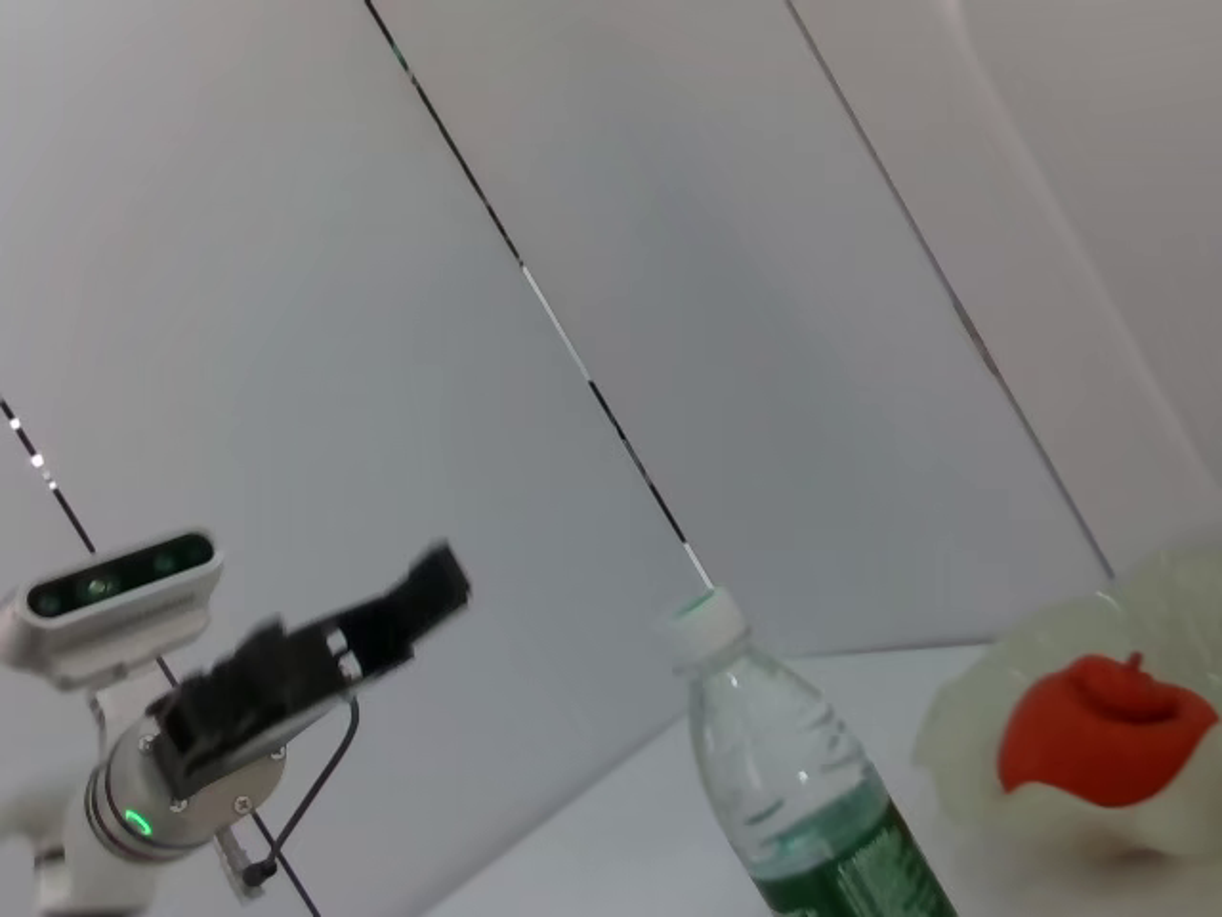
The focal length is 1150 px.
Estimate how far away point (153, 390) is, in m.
0.882
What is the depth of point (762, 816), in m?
0.407
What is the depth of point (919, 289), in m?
0.670
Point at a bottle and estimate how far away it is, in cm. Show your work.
Pixel: (804, 807)
Endpoints: (718, 818), (856, 740)
Apparent size = sqrt((856 - 718)^2 + (818 - 740)^2) = 159 px
Real size: about 5.7 cm
Distance from the camera = focal length * real size / apparent size = 1150 * 5.7 / 159 = 41.2 cm
